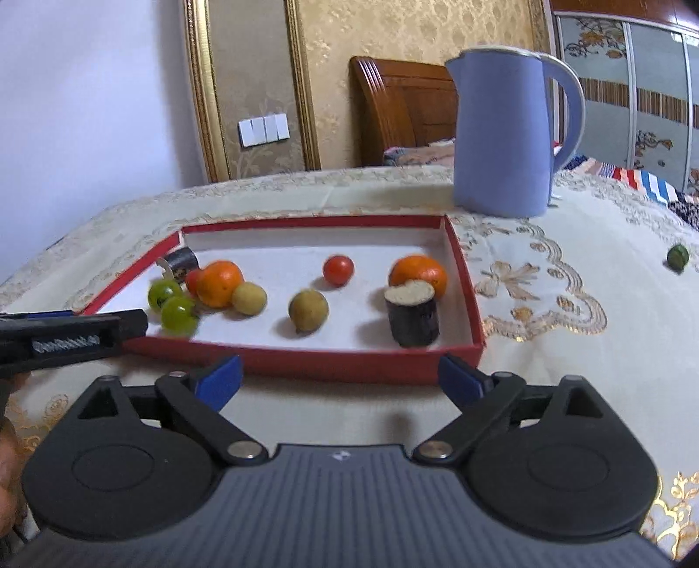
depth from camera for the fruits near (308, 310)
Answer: 22.4 centimetres
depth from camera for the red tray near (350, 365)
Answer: 17.6 centimetres
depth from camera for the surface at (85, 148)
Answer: 72.1 centimetres
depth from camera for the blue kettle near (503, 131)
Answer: 35.2 centimetres
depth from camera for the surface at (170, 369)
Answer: 21.0 centimetres
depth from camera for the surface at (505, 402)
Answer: 7.2 centimetres
